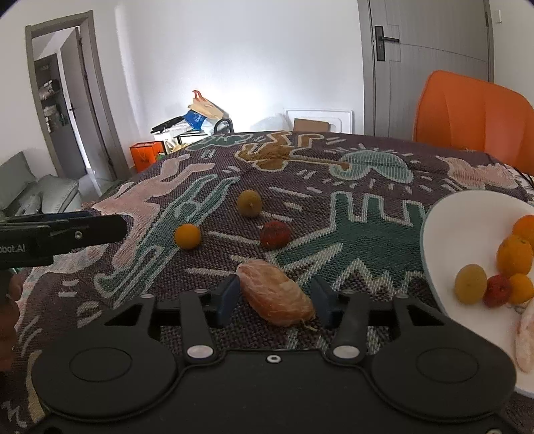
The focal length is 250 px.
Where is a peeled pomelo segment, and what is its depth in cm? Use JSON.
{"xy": [276, 293], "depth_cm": 15.8}
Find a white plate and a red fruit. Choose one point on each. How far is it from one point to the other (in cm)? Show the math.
White plate: pixel (444, 213), depth ≈ 16.9 cm
Red fruit: pixel (275, 234), depth ≈ 20.7 cm
Gap in the image plane ≈ 13.9 cm
Depth gap = 20.7 − 16.9 = 3.8 cm
Total distance = √(gap in the image plane² + depth gap²) = √(13.9² + 3.8²) = 14.4 cm
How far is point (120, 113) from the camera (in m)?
2.092
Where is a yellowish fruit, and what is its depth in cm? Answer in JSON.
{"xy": [249, 203], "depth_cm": 24.5}
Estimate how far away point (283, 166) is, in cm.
34.5
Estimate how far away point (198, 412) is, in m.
0.037
